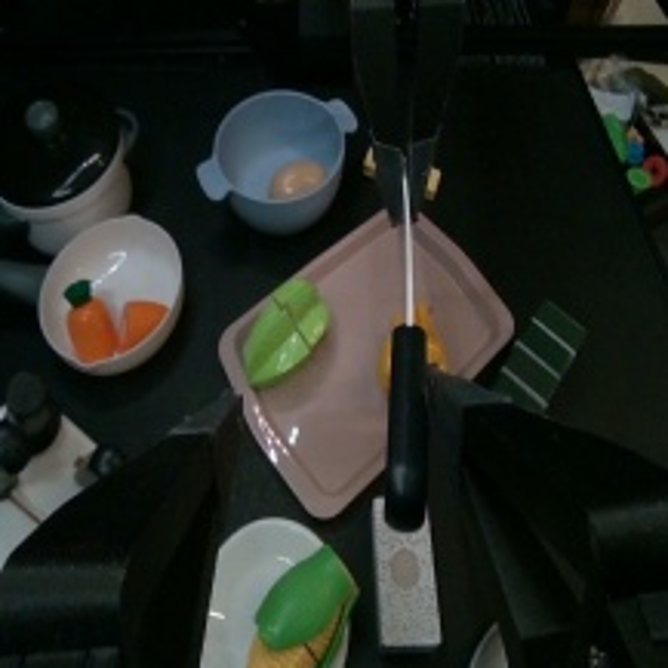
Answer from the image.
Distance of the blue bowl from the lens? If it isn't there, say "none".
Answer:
0.471 meters
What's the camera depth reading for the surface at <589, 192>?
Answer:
0.470 meters
